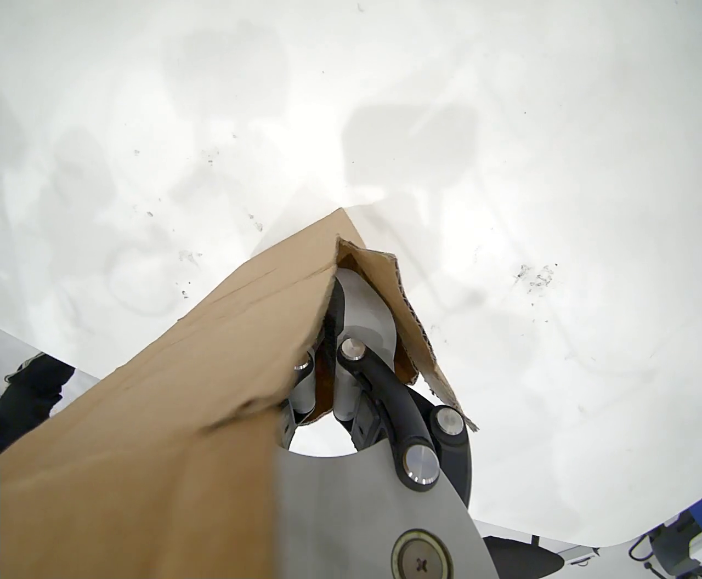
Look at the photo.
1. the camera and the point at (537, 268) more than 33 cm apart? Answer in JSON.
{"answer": false}
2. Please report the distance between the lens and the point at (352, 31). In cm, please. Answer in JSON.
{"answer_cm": 12.7}
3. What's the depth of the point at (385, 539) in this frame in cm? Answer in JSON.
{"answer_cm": 4.9}
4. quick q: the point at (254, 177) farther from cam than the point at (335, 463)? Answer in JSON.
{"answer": true}
